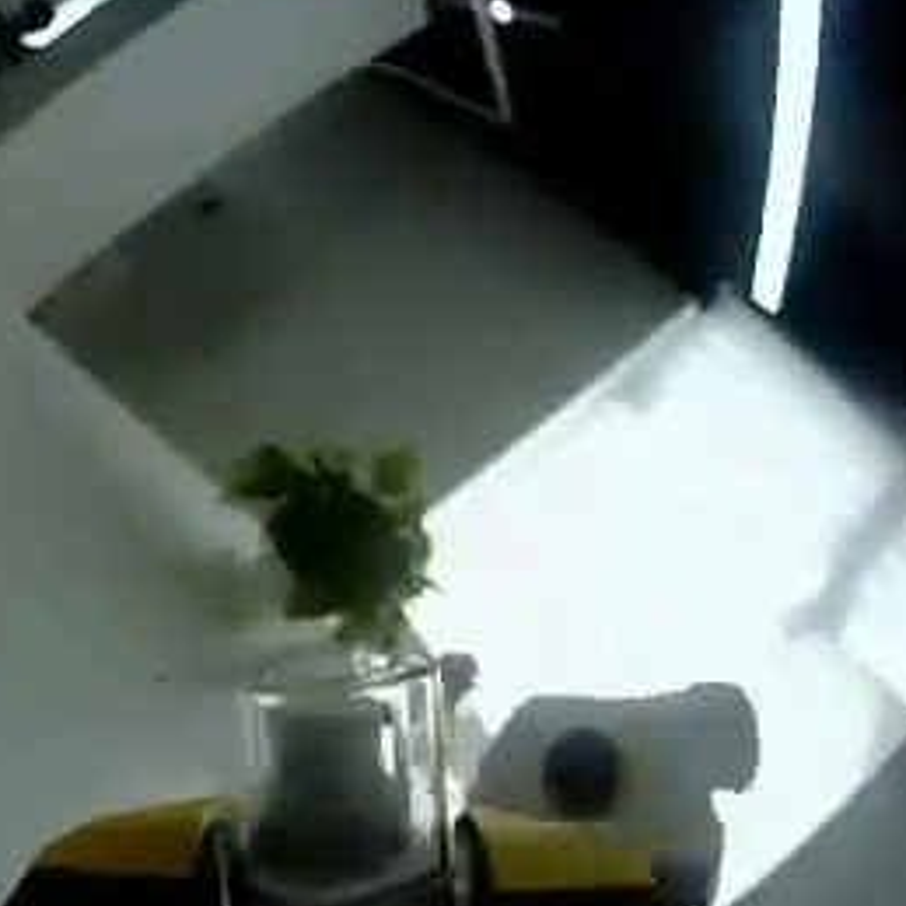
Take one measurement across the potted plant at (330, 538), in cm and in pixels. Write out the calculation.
Physical span: about 27.4 cm
Edges: (330, 449), (330, 620)
Span in the image = 620 - 449 = 171 px
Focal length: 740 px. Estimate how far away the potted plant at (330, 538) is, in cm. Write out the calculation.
Distance from the camera = focal length * physical span / span in the image = 740 * 27.4 / 171 = 118.6 cm
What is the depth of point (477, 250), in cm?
299.3
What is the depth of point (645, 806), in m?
0.17
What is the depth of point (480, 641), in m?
2.38
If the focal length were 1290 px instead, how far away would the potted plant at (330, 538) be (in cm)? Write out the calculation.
Distance from the camera = focal length * physical span / span in the image = 1290 * 27.4 / 171 = 206.7 cm
